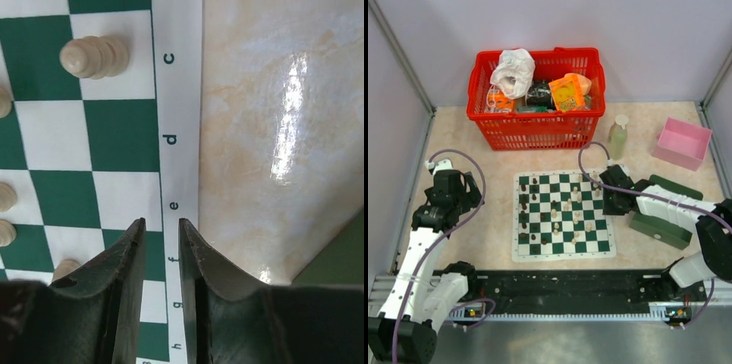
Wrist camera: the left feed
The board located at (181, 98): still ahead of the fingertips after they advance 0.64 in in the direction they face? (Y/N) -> Y
